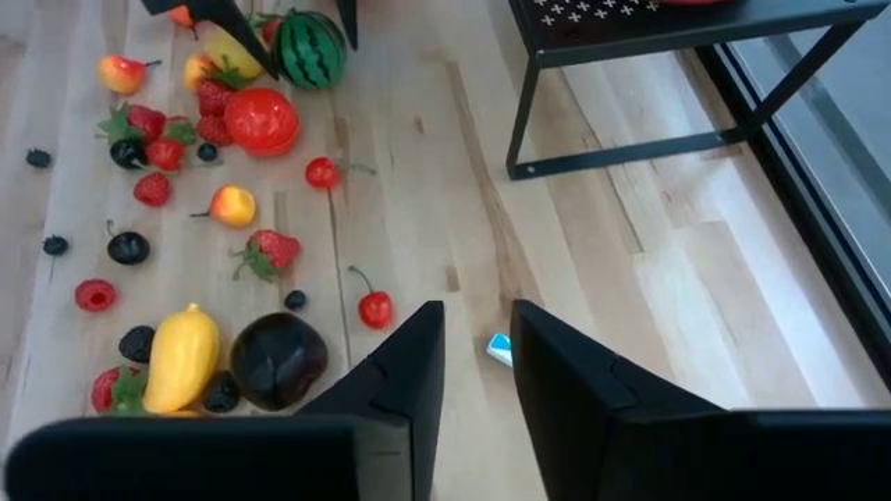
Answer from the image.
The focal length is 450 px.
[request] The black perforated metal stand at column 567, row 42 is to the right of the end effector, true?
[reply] Yep.
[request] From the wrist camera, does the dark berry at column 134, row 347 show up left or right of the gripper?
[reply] Left.
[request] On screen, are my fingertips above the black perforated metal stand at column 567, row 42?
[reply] Nope.
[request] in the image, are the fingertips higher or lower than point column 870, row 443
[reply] Higher.
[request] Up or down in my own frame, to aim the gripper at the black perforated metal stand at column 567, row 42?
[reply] Up.
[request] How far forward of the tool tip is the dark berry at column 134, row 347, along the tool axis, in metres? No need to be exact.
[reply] 0.16 metres.
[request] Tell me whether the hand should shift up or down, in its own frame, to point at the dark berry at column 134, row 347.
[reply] Down.
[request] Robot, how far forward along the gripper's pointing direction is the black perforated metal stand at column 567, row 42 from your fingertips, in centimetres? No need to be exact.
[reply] 18 centimetres.
